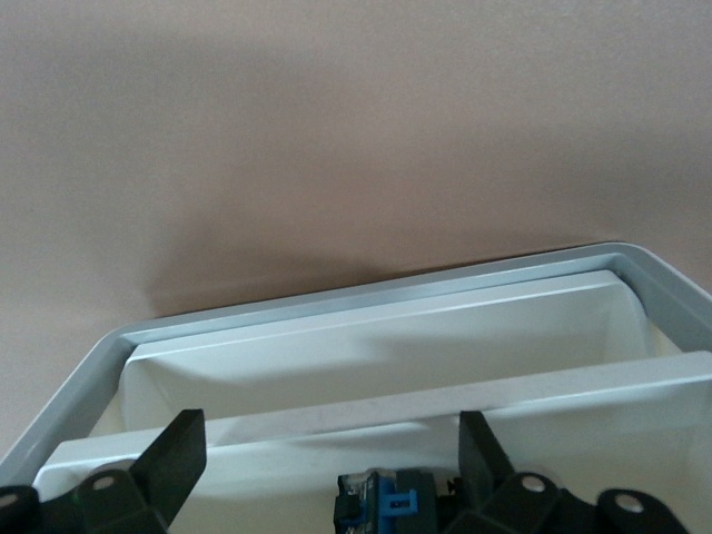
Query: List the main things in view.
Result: Black gripper jaws, white containers, grey rim, beige surface, small black-and-blue part
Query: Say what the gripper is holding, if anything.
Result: Nothing can be seen held between the gripper's jaws.
Query: please estimate depth for the spot at (377, 367)
Give it in centimeters.
Result: Roughly 22.5 cm
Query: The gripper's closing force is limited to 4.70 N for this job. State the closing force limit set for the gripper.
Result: The closing force limit is 4.70 N.
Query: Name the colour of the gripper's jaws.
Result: The gripper's jaws are black.
